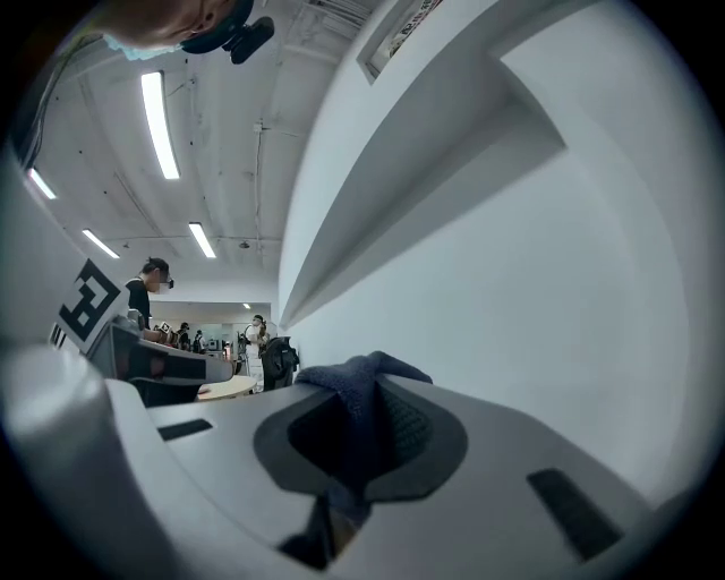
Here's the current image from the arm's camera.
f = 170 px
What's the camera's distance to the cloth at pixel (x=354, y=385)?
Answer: approx. 8.5 cm
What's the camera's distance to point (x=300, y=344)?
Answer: approx. 186.0 cm
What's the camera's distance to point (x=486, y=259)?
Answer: approx. 26.3 cm
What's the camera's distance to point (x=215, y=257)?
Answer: approx. 312.9 cm
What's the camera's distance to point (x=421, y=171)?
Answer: approx. 33.1 cm
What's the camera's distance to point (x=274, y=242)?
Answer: approx. 304.6 cm
